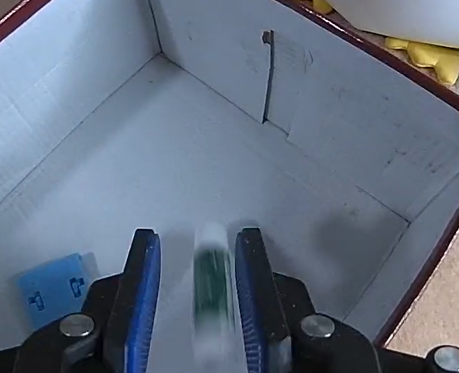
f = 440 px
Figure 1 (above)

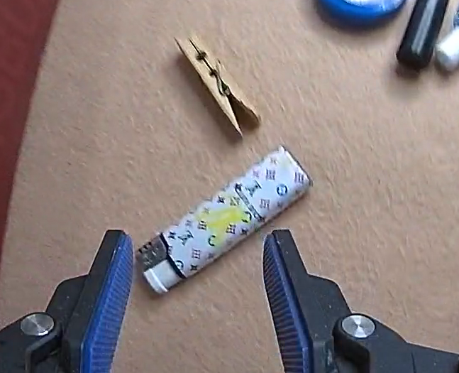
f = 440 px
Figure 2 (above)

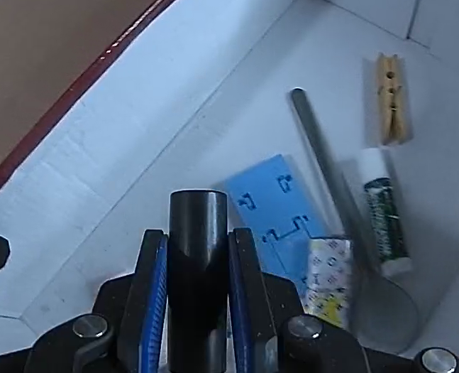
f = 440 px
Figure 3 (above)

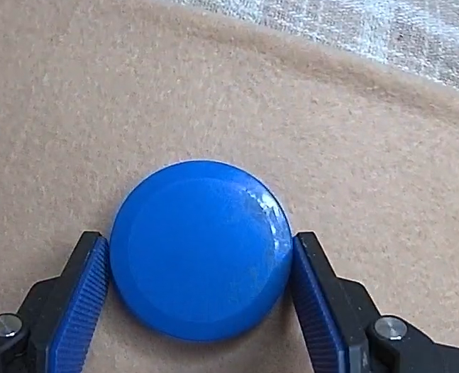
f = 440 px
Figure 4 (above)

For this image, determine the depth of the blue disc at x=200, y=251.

11.2 cm

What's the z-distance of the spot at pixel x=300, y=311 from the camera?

10.8 cm

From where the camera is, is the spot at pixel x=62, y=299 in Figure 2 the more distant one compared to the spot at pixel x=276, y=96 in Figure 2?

No

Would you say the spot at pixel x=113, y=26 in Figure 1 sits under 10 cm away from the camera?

No

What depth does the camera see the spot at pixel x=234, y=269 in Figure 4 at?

11.1 cm

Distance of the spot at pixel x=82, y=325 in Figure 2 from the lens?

8.0 cm

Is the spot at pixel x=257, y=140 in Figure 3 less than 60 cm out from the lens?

Yes

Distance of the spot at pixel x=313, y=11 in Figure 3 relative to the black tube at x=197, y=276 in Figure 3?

23.7 cm

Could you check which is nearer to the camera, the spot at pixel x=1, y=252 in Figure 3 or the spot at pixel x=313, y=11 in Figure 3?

The spot at pixel x=1, y=252 in Figure 3

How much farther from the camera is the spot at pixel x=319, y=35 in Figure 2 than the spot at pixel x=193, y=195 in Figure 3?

8.5 cm

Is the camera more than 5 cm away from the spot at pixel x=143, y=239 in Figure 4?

Yes

